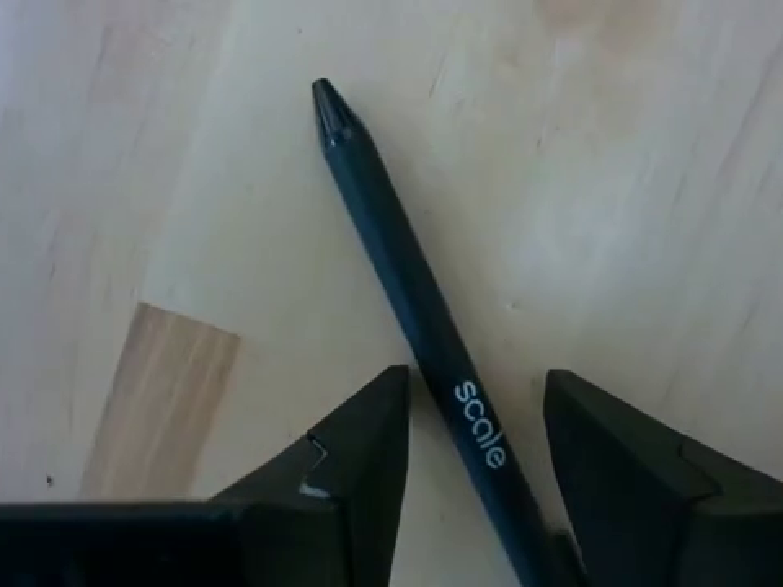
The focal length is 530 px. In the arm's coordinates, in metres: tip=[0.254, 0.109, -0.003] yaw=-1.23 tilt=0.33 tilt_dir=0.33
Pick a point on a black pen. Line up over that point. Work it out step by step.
Black pen: pixel (418, 326)
Spot straight below the gripper: (479, 391)
Gap right in the picture: about -0.013 m
Gap up in the picture: about 0.013 m
Picture right, in the arm's axes = (cos(yaw), sin(yaw)) = (cos(-1.23), sin(-1.23)) = (0.334, -0.942)
Picture up, in the arm's axes = (-sin(yaw), cos(yaw)) = (0.942, 0.334)
Move = gap right * picture right + gap up * picture up = -0.013 * (0.334, -0.942) + 0.013 * (0.942, 0.334) = (0.008, 0.017) m
Goal = tip + move = (0.254, 0.109) + (0.008, 0.017) = (0.262, 0.126) m
Distance to move = sqrt(0.008^2 + 0.017^2) = 0.019 m
Lined up to begin with (within 0.02 m)? 0.019 < 0.02, so yes
